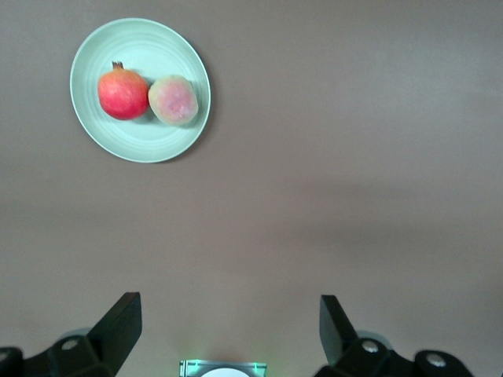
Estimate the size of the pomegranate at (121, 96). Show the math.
Physical size ≈ 7.8 cm
Opposite edges: (110, 115), (136, 73)
Size in pixels = √((136 - 110)² + (115 - 73)²) = 49 px
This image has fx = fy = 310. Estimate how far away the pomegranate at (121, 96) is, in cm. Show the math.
Distance from the camera = focal length · physical size / size in pixels = 310 · 7.8 / 49 = 49.3 cm
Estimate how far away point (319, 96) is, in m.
0.533
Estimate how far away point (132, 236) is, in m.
0.588
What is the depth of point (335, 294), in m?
0.640
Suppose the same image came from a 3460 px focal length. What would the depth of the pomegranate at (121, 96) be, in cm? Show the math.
Distance from the camera = focal length · physical size / size in pixels = 3460 · 7.8 / 49 = 550.8 cm
